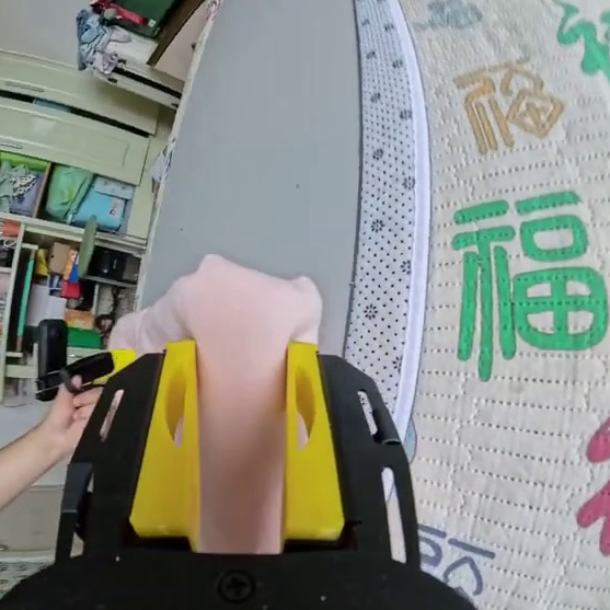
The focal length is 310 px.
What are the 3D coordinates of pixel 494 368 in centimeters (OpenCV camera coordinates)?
(10.5, 3.1, 15.4)

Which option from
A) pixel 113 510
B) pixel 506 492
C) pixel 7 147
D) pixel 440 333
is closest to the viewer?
pixel 113 510

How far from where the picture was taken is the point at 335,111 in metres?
0.258

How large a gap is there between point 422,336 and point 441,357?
0.058 ft

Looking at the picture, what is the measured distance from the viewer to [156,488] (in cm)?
5.6

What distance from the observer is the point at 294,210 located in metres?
0.269

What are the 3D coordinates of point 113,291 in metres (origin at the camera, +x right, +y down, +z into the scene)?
(-1.488, -0.144, 2.144)

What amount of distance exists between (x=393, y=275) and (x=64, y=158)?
7.228 feet

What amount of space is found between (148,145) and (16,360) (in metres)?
1.724

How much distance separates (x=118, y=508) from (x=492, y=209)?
21.8 centimetres

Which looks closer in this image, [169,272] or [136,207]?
[169,272]

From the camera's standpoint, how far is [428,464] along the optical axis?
164mm

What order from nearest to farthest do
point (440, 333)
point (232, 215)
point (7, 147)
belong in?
point (440, 333) → point (232, 215) → point (7, 147)

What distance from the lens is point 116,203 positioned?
6.087ft

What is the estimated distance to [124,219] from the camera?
1902 mm

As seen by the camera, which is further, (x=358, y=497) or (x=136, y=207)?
(x=136, y=207)

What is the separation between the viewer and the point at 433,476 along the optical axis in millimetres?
160

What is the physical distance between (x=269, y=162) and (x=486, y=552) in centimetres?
36.0

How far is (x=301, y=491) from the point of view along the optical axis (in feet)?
0.205

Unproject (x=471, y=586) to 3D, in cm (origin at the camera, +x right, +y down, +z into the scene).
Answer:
(10.7, 15.2, 12.0)

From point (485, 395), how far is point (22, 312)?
7.231 feet

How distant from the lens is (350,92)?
25.0 cm

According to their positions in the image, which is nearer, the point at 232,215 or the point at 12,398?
the point at 232,215
